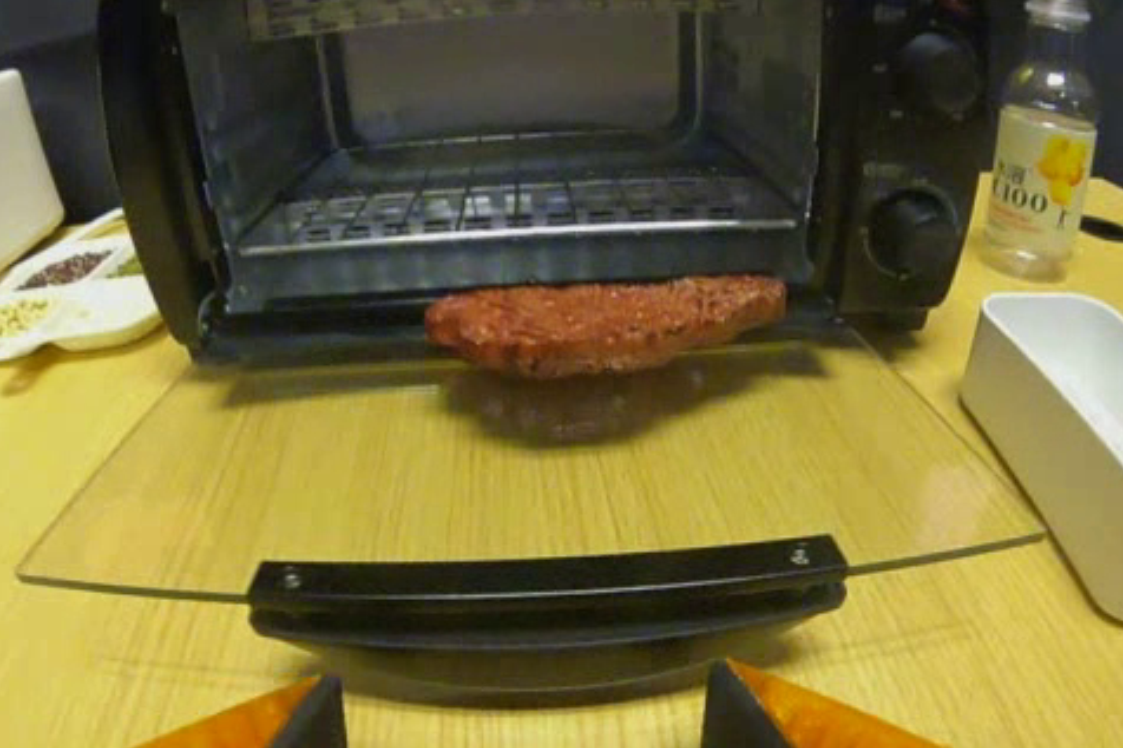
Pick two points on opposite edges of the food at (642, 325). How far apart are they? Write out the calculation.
Real size ~ 12.6 cm
Opposite edges: (431, 336), (777, 319)
Size in pixels = sqrt((777 - 431)**2 + (336 - 319)**2) = 346 px
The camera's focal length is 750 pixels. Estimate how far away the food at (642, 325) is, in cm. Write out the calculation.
Depth = focal length * real size / size in pixels = 750 * 12.6 / 346 = 27.3 cm
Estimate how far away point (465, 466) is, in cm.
25.3
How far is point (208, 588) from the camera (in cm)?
20.5
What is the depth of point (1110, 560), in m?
0.162
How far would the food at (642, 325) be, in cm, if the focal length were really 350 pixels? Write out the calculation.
Depth = focal length * real size / size in pixels = 350 * 12.6 / 346 = 12.7 cm
